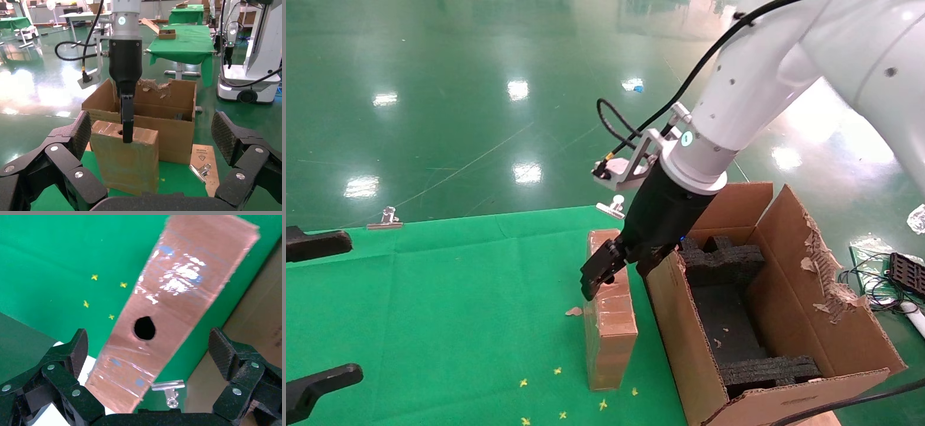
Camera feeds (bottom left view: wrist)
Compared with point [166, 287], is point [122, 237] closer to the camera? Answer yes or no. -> No
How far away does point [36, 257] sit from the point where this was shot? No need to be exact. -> About 15 inches
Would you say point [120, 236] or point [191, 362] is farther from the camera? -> Point [191, 362]
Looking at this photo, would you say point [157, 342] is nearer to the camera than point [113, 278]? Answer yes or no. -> Yes
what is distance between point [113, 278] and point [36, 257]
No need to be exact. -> About 7 inches
